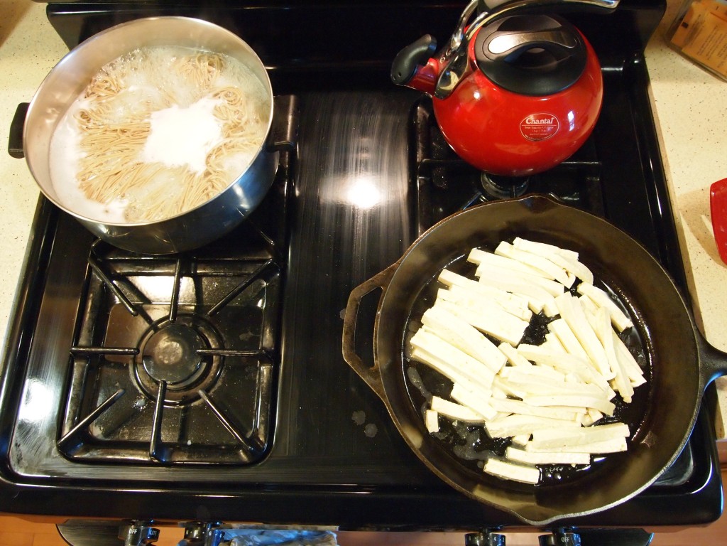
[INFO] approx. length of the kettle lid at (531,54): 11.2 cm
[INFO] the burner ring at (177,359) breadth: 10.5 cm
[INFO] the stainless steel pot at (79,78) est. width: 27.1 cm
[INFO] the stainless steel pot rim at (164,41) span across: 27.7 cm
[INFO] the burner ring at (177,359) depth (from camera): 73.5 cm
[INFO] nearest to cam (the kettle lid at (531,54)|the stainless steel pot rim at (164,41)): the kettle lid
